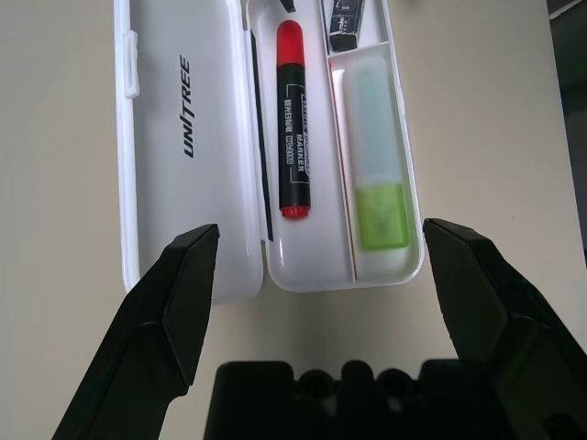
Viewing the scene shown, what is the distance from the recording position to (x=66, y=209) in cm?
25.5

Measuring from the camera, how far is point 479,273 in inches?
3.48

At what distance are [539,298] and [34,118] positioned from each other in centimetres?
33.2

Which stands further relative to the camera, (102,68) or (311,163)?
(102,68)

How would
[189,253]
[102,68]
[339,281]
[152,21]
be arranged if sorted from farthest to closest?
[102,68], [339,281], [152,21], [189,253]

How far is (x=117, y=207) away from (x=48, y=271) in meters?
0.069

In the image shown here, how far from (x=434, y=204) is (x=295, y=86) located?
0.346 feet

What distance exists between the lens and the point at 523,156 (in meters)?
0.193

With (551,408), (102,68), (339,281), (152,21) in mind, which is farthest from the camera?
(102,68)

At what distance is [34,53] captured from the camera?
28.3 centimetres

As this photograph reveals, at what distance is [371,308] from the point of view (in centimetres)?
20.0

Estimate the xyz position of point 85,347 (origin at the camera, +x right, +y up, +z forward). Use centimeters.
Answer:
(-13.7, -8.3, 23.7)

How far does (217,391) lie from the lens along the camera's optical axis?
0.215 feet

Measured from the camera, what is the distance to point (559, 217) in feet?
0.603

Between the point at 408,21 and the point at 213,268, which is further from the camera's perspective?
the point at 408,21

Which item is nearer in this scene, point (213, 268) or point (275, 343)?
point (213, 268)

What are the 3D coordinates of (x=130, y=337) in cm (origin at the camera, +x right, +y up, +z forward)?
(-3.4, -2.4, 7.5)

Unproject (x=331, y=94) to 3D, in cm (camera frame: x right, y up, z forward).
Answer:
(2.3, 7.7, 21.9)

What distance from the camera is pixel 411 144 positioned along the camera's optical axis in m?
0.209

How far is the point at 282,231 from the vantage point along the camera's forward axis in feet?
0.706

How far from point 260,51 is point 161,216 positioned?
0.142 m

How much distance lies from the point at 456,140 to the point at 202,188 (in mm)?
141

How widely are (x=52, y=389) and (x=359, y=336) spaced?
20.5 cm
